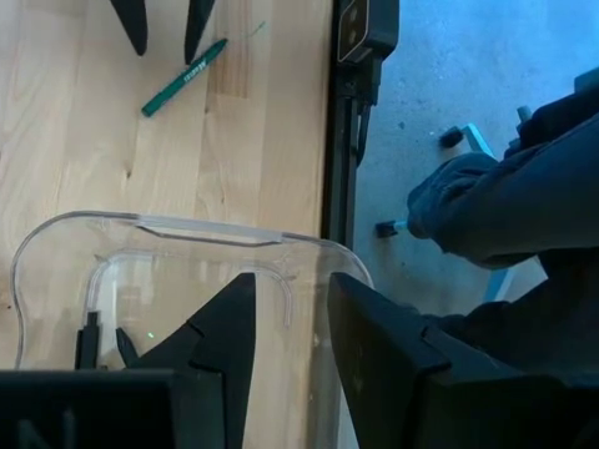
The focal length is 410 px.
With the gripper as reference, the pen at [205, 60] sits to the left.
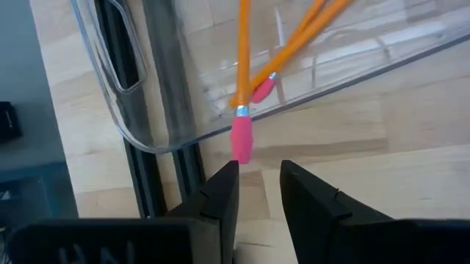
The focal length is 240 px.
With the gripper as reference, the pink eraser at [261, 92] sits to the right.
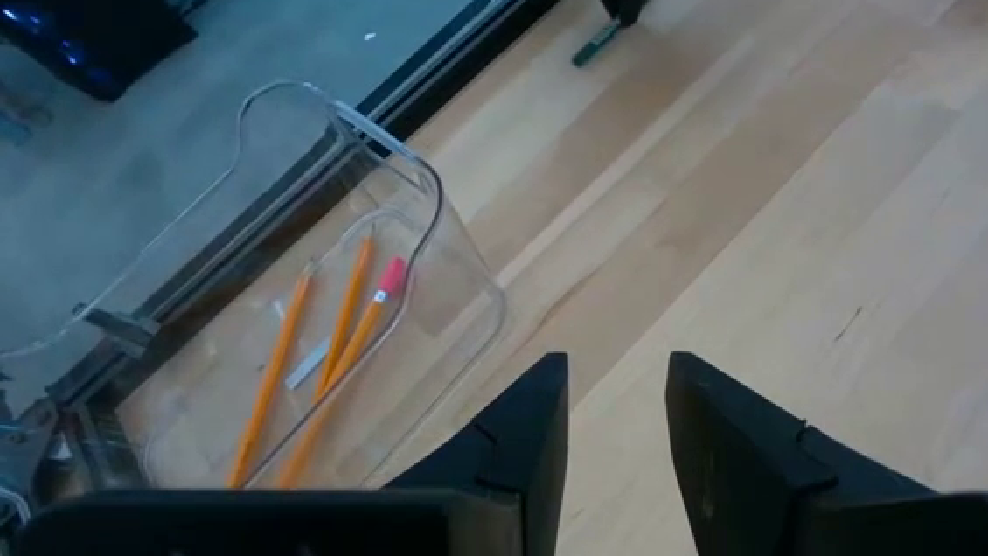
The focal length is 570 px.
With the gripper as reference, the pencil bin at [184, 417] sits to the left.
